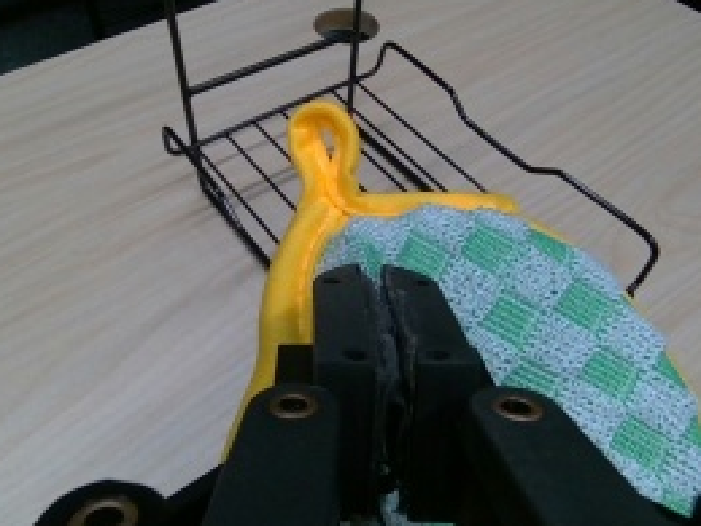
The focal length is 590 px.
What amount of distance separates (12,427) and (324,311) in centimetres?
21.5

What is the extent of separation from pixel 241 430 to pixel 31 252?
0.284 metres

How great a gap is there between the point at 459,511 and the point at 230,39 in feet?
1.368

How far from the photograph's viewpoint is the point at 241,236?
1.036 ft

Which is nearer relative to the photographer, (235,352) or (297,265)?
(297,265)

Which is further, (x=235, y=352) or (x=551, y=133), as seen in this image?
(x=551, y=133)

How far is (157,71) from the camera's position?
405mm

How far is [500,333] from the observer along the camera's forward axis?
13.6 centimetres

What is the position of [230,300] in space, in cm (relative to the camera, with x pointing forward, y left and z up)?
(29.2, 6.1, -1.9)

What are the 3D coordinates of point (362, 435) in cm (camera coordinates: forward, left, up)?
(8.2, -0.2, -2.4)

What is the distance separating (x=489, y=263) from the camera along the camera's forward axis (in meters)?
0.142

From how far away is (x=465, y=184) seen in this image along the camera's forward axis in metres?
0.352

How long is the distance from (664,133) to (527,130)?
9.1 cm

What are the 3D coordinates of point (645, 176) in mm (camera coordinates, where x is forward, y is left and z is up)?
(366, -179, 52)

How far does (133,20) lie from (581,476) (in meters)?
1.736

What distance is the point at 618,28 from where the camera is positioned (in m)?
0.469

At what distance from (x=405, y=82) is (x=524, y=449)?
375 mm

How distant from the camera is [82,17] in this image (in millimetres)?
1562

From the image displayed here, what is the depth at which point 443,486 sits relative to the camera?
3.22 inches

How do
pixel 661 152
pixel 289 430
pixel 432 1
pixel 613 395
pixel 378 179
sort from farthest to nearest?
pixel 432 1, pixel 661 152, pixel 378 179, pixel 613 395, pixel 289 430

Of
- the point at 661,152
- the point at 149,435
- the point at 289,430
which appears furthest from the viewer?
the point at 661,152

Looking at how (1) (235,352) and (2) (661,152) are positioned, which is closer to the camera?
(1) (235,352)

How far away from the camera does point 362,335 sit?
0.088 m
